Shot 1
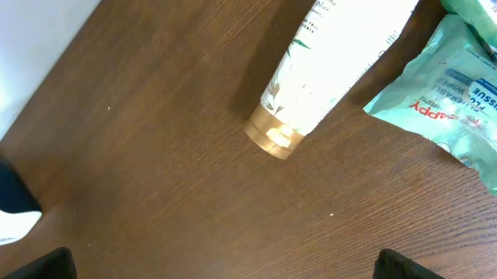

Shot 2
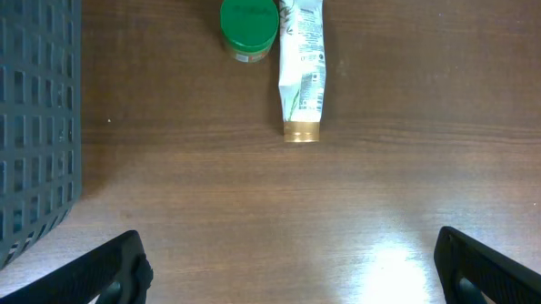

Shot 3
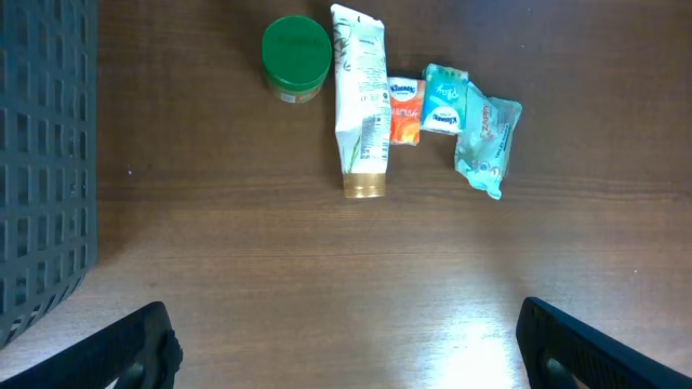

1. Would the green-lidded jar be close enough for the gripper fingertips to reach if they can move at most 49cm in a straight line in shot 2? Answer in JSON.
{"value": true}
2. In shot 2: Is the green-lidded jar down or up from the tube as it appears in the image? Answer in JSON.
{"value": "up"}
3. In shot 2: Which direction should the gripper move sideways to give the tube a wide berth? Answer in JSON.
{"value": "left"}
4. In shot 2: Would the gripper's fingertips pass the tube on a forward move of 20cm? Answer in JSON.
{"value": false}
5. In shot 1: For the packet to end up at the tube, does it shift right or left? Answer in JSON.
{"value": "left"}
